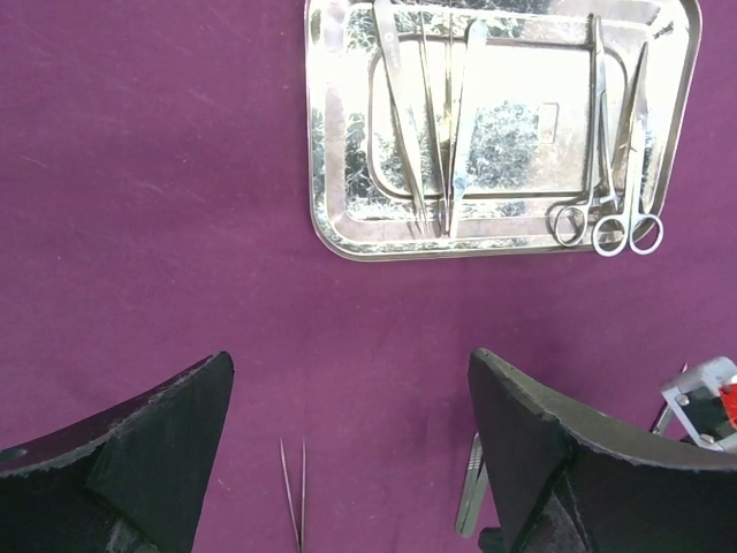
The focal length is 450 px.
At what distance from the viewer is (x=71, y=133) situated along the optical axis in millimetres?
231

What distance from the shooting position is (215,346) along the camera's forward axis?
28.4 cm

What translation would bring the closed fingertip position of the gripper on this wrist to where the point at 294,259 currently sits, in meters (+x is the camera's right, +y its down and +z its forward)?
(-0.042, -0.037, 0.129)

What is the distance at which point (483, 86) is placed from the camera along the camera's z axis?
27.2 centimetres

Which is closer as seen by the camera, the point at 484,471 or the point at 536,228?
the point at 536,228

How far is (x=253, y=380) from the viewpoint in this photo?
29.7 cm

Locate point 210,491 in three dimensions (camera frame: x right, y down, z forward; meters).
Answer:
(-0.118, 0.150, 0.316)

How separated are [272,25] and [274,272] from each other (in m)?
0.14

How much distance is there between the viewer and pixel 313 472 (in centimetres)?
33.1

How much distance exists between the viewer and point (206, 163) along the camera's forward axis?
0.25 metres

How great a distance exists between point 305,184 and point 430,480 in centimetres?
25.2

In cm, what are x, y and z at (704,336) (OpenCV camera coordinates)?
(28.0, 4.8, 37.8)

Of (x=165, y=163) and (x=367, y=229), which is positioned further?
(x=367, y=229)

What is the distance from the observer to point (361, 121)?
0.859 feet

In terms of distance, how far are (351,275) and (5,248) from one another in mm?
192

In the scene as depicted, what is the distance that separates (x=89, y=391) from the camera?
275mm

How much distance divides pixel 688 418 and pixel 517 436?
0.17 metres

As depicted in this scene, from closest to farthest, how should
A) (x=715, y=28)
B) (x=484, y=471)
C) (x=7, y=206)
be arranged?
(x=7, y=206), (x=715, y=28), (x=484, y=471)

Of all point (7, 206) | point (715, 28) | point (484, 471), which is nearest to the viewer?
point (7, 206)

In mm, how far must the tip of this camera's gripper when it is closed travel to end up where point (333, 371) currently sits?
166

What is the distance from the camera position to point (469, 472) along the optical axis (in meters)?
0.36

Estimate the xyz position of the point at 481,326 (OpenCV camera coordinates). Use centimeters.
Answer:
(7.6, 3.3, 32.4)

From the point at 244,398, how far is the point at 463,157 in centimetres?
21.2

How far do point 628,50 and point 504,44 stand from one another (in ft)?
0.28

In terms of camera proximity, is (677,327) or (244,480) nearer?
(244,480)

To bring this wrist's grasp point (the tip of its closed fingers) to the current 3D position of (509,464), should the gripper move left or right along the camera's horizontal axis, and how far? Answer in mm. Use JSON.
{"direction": "right", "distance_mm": 40}

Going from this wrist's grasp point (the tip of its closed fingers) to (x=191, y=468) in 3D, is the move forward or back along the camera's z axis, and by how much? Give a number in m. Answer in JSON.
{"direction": "back", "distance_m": 0.037}
